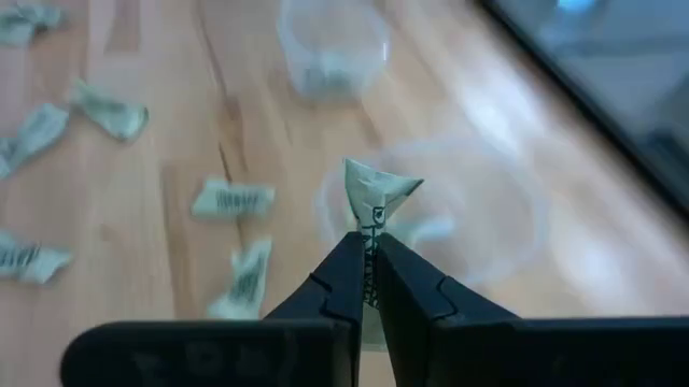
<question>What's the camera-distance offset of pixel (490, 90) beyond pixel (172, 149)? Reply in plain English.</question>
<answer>11.0 cm, approximately.</answer>
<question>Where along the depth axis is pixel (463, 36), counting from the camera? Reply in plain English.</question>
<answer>42.1 cm or so.</answer>
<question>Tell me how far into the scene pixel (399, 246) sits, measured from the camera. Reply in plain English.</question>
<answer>About 9.6 cm.</answer>
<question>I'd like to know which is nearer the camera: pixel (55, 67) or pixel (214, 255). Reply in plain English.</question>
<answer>The closer one is pixel (214, 255).</answer>
